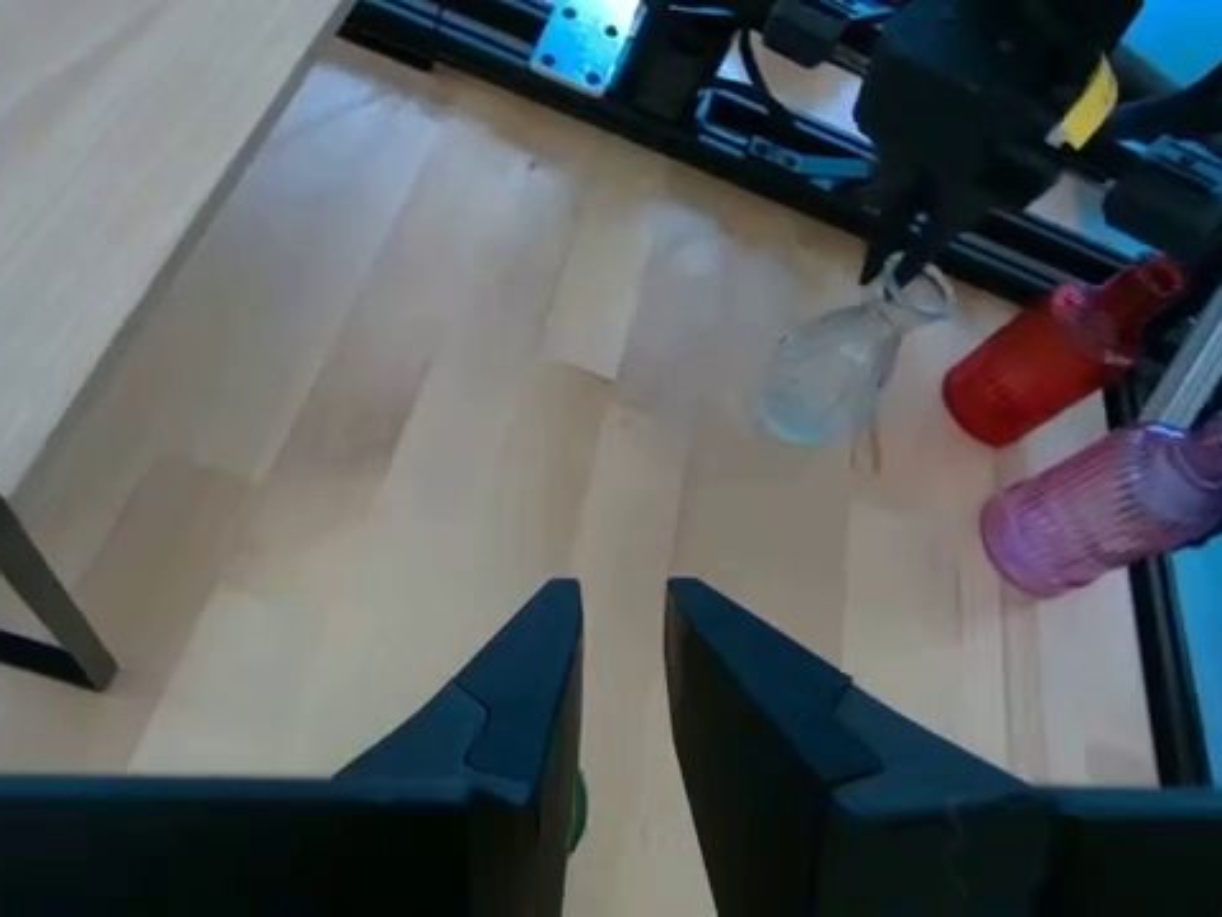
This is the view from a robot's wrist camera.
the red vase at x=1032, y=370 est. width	58 mm
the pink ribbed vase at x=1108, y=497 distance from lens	400 mm
